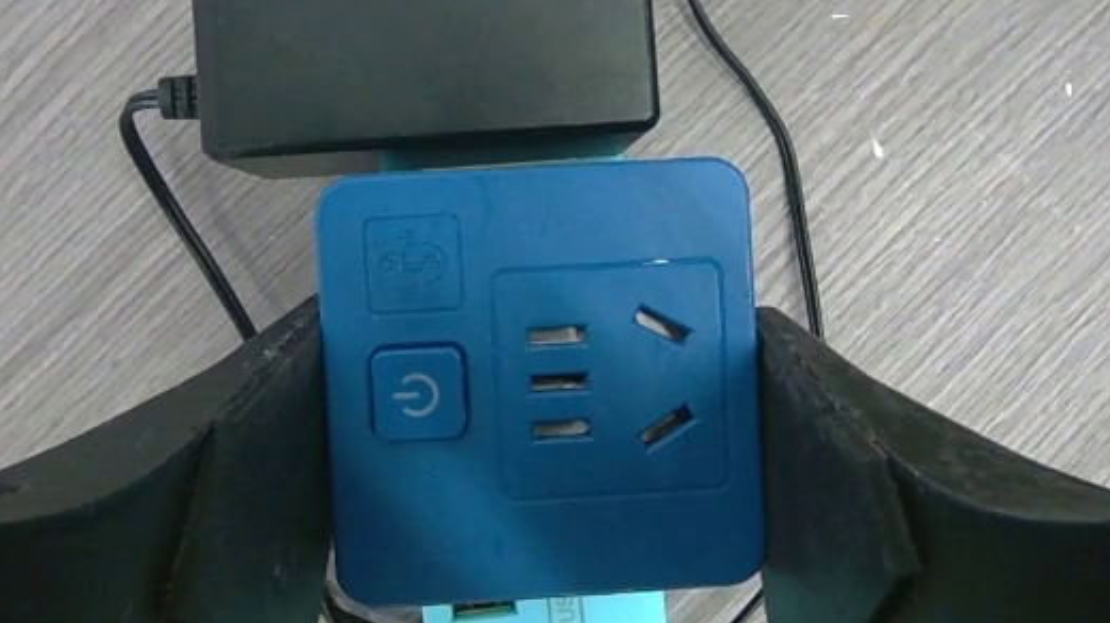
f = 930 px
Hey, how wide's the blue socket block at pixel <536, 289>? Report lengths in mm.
58 mm

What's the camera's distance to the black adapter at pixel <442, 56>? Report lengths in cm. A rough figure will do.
15 cm

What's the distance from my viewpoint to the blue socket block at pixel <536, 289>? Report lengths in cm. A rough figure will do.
12 cm

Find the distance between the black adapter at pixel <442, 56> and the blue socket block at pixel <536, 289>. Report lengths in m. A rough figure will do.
0.04 m

